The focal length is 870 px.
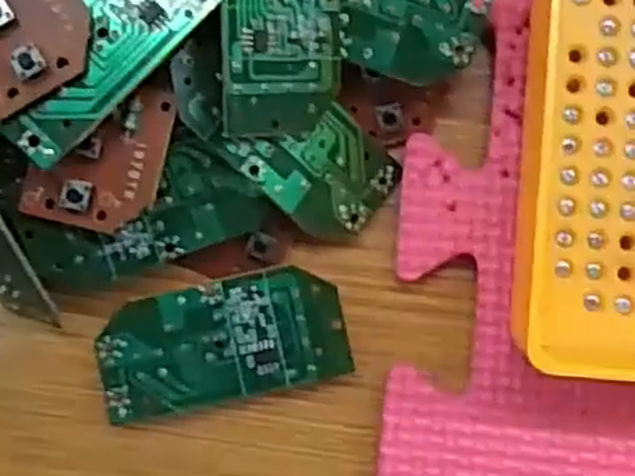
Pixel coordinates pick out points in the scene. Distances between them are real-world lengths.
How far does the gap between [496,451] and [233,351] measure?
0.067 m

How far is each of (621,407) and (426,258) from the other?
0.058 metres

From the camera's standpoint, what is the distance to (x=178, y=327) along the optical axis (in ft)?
0.700

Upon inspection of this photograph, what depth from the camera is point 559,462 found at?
20.7 centimetres

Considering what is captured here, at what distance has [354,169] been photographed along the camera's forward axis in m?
0.212

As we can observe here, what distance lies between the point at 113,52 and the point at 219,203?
0.043 m

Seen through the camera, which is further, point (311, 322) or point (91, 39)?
point (311, 322)

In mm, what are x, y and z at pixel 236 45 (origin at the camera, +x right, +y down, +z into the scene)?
(-17, -41, 184)

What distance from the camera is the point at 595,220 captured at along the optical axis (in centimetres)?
19.5

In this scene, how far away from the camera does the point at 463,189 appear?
0.685 ft

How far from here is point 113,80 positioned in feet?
0.613

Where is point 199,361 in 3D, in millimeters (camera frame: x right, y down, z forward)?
(-28, 30, 213)

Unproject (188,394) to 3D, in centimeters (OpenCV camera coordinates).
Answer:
(-3.1, 3.7, 21.2)

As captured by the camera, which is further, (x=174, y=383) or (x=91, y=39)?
(x=174, y=383)

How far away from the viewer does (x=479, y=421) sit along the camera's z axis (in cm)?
20.8

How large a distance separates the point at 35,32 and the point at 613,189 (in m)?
0.131

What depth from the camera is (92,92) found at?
18.5cm

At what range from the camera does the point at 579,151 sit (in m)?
0.195

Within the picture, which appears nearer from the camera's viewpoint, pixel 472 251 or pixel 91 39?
pixel 91 39

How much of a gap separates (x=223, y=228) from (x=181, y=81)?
0.037 metres

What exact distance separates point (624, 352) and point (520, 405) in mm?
29
